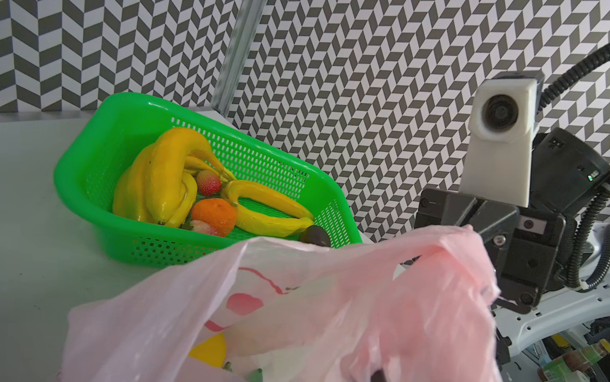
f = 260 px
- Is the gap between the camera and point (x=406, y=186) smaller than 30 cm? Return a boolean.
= false
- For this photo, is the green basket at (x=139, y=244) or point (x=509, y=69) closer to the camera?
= green basket at (x=139, y=244)
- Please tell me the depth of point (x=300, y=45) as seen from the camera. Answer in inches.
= 26.9
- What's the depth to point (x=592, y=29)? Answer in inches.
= 17.2
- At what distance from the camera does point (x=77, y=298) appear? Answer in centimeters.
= 31.1
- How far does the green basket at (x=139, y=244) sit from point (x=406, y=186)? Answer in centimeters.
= 56.6
